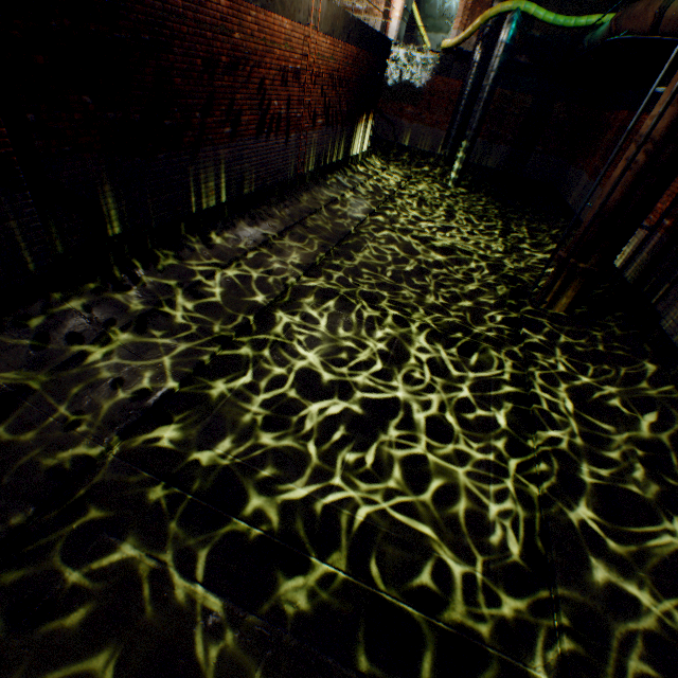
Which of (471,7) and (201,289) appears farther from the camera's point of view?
(471,7)

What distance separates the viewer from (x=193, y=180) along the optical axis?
6.85m

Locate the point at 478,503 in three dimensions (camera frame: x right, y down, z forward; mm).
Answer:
(1764, 2086, 4293)

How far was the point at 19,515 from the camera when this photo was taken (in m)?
3.16

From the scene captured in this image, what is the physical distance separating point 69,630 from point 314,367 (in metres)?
4.00

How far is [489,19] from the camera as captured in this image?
633 inches

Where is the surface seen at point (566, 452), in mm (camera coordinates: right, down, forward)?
(3291, 1650, 4910)

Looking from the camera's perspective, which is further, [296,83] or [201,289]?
[296,83]

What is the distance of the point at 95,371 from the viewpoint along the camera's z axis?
14.6 ft

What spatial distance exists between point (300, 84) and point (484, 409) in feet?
31.3

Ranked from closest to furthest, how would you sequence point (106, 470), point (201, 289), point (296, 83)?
point (106, 470) < point (201, 289) < point (296, 83)

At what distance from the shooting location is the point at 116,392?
14.2 feet

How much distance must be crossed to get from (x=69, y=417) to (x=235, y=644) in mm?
3007

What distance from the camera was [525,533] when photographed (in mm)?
3998

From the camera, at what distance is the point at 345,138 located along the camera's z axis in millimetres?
13812

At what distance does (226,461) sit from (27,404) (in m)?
2.33

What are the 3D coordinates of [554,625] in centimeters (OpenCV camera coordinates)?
(211, 281, 332)

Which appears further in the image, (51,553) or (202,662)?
(51,553)

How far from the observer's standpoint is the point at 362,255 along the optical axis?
31.3 feet

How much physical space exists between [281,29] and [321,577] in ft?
34.2

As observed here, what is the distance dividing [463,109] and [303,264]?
16.3 metres

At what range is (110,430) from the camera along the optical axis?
13.0 ft

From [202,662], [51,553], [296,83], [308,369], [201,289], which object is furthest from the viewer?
[296,83]
